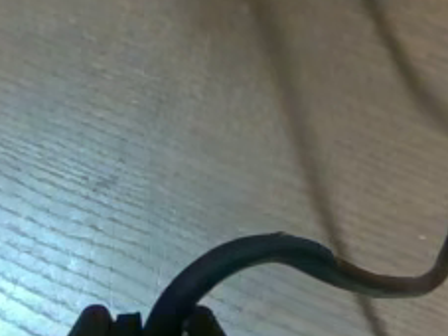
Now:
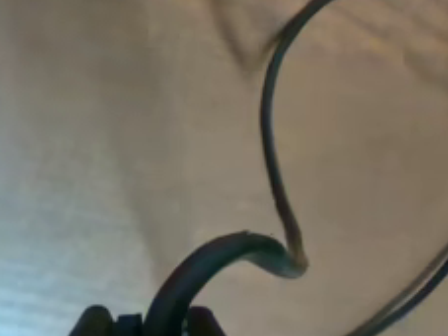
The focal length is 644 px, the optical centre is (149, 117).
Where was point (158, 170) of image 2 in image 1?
[409, 199]
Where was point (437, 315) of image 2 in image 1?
out of view
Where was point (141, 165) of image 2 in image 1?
[391, 190]
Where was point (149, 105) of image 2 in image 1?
[408, 130]
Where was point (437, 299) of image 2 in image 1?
out of view
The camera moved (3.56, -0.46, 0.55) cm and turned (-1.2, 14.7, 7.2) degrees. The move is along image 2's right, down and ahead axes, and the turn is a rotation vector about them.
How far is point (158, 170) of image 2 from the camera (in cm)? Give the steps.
Same point in image 1: (409, 199)
Lens distortion: small
Without the rotation = (409, 199) rotated by (1.2, -14.7, -7.2) degrees = (238, 159)
Disparity in x = 238 - 158 = 80 px
Pixels from centre = 238 - 149 = 89 px
Depth = (focal length * move right - pixels from centre * move ahead) / disparity = (644 * 3.56 - 89 * 0.55) / 80 = (2292.64 - 48.95) / 80 = 2243.69 / 80 = 28.0 cm
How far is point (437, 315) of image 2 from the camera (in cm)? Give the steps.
Same point in image 1: out of view, so can't triangulate
Depth by eye ≈ 32.2 cm
